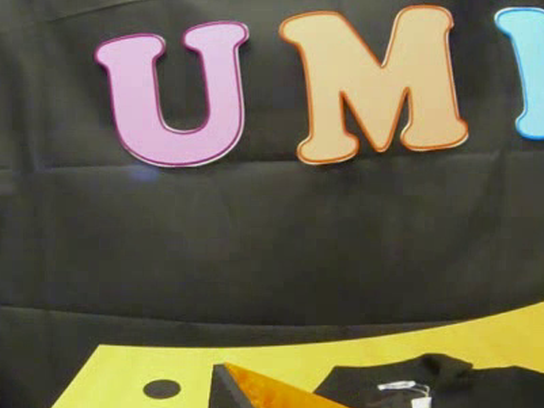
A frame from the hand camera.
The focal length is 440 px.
Give me the range from the camera to the spot at pixel column 407, row 396.
=> Approx. 46.6 cm.
From this vantage point, how far off is the spot at pixel column 171, row 140?
=> Approx. 75.9 cm.
What distance is the spot at pixel column 75, row 222 from the camera at?
=> Approx. 77.1 cm.
Of the spot at pixel column 396, row 343 and the spot at pixel column 210, row 244, which has the smaller depth?
=> The spot at pixel column 396, row 343.
What's the depth to the spot at pixel column 181, row 130?
=> Approx. 76.0 cm.
Depth of the spot at pixel column 10, row 144 from the viewer?
=> Approx. 76.1 cm.
